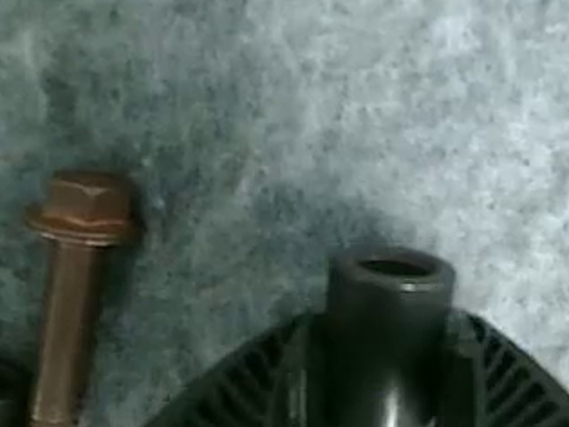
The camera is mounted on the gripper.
what depth is the dark cylindrical metal sleeve at (374, 402) at
Report lengths in cm. Reply in plain English. The camera is 11.6 centimetres from the dark cylindrical metal sleeve at (374, 402).
distance from camera to the spot at pixel (6, 149)? Report lengths in cm. Reply in plain English. It's 16.3 centimetres away.
What depth would a depth sensor at the camera report for the spot at pixel (535, 286)? Report lengths in cm. Reply in plain English. It's roughly 13.5 centimetres from the lens.
How far away from the viewer does the spot at pixel (385, 28) sit? Report lengths in cm. Reply in plain English. It's 13.8 centimetres away.
What depth would a depth sensor at the camera report for the spot at pixel (35, 346)? Report lengths in cm. Reply in plain English. Looks like 16.4 centimetres.
Checking: how far is the spot at pixel (118, 56) from my camera right now? Report lengths in cm. Reply in plain English. That's 15.4 centimetres.
